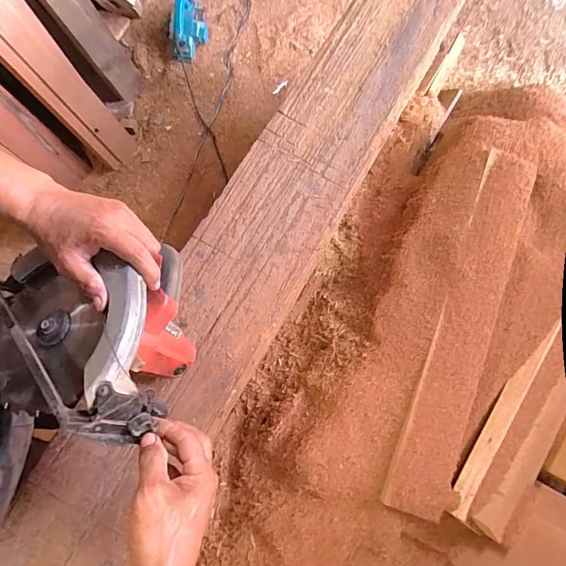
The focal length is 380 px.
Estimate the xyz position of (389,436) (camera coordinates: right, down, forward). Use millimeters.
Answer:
(191, 275, 681)

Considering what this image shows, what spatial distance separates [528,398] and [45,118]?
1.597 meters

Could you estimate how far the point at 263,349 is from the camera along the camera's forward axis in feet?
2.009

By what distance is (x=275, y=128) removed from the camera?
0.698m

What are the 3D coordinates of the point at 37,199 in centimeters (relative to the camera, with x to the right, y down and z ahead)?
(-25.1, -8.5, 39.0)

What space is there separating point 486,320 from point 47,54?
1378 millimetres

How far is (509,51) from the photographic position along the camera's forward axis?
5.006ft

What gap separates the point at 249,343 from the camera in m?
0.607

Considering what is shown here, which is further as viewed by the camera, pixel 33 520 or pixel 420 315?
pixel 420 315

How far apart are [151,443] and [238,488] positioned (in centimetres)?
42.9

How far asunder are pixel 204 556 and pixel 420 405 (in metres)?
0.476

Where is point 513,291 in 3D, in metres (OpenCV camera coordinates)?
(0.458, 0.017, 0.757)

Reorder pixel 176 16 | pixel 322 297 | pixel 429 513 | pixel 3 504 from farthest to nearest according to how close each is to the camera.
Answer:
pixel 176 16 > pixel 322 297 > pixel 429 513 > pixel 3 504

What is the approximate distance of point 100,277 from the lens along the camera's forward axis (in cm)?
38.4

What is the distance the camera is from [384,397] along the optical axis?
69.5 centimetres

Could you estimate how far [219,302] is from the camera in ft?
2.030

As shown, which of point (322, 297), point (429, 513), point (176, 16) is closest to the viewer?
point (429, 513)

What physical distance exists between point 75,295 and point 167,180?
3.674ft

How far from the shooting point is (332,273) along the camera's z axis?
0.836 m

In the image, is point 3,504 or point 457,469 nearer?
point 3,504

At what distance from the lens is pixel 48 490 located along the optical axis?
539mm

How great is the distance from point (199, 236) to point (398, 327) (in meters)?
0.399
